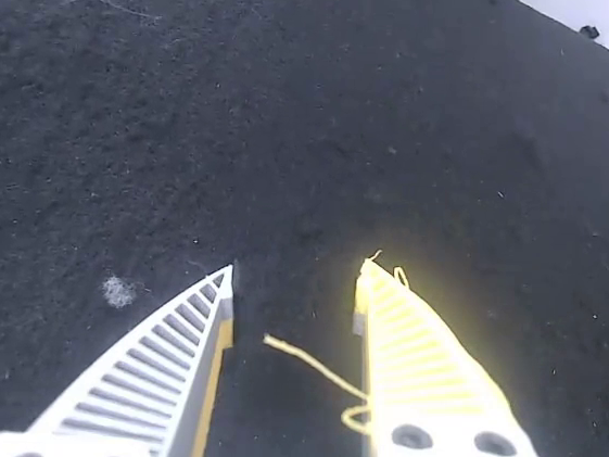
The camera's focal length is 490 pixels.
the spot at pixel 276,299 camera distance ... 19.3 cm.
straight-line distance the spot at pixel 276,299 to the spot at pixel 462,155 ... 13.9 cm.
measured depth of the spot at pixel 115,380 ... 9.5 cm.
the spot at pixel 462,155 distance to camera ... 26.8 cm.
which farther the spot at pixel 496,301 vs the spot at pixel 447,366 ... The spot at pixel 496,301.
